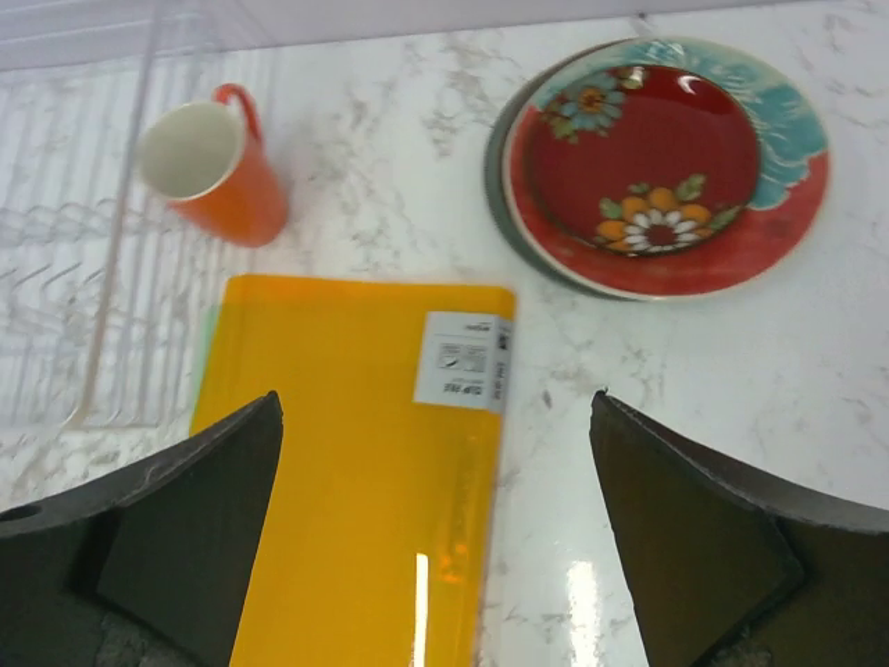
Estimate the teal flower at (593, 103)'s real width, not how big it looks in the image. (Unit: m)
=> 0.049
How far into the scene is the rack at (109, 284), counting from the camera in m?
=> 0.481
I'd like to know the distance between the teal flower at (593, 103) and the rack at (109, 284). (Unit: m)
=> 0.440
